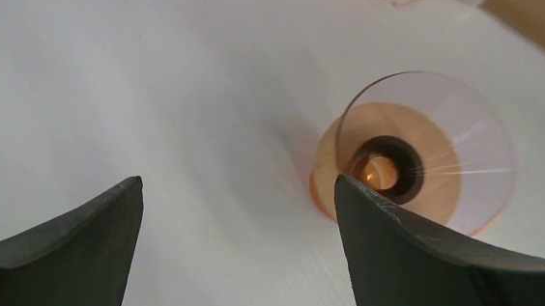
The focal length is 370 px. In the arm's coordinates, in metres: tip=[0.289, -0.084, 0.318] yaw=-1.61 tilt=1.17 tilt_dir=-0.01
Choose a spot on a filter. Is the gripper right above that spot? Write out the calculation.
Filter: at (418, 137)
Going straight down, the gripper lands at: (261, 221)
Error right in the picture ~ 0.139 m
Error up in the picture ~ 0.059 m
Picture right, in the arm's axes = (cos(yaw), sin(yaw)) = (cos(-1.61), sin(-1.61)) = (-0.039, -0.999)
Picture up, in the arm's axes = (-sin(yaw), cos(yaw)) = (0.999, -0.039)
Move = error right * picture right + error up * picture up = 0.139 * (-0.039, -0.999) + 0.059 * (0.999, -0.039) = (0.054, -0.141) m
Goal = tip + move = (0.289, -0.084) + (0.054, -0.141) = (0.343, -0.225) m
Distance to move = sqrt(0.054**2 + (-0.141)**2) = 0.151 m
Lined up (within 0.02 m)? 0.151 >= 0.02, so no
